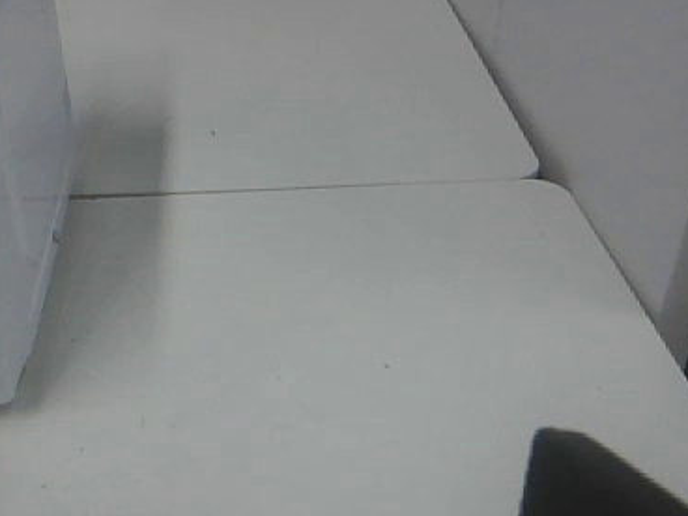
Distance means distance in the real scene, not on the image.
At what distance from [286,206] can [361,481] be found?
282 mm

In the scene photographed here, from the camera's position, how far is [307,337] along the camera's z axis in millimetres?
608

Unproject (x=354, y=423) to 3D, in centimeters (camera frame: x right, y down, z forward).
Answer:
(0.6, 9.6, 54.7)

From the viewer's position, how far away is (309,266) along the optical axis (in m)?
0.673

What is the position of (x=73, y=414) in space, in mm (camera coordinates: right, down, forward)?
(-160, 93, 542)

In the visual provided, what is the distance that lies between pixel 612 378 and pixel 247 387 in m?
0.223

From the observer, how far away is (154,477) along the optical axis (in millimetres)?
506

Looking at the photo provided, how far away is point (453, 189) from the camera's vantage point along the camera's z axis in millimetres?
768

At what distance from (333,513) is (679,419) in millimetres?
216

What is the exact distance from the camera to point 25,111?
0.571 metres

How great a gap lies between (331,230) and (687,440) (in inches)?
11.21

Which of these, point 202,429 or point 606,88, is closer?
point 202,429

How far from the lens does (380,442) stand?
1.757ft

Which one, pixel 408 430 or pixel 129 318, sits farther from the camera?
pixel 129 318

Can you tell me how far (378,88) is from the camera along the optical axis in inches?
35.54

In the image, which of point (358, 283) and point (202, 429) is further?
point (358, 283)

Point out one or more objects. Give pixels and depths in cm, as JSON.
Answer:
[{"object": "white wall panel", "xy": [606, 51], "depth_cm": 69.3}]

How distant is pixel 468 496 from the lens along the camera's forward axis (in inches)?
20.01
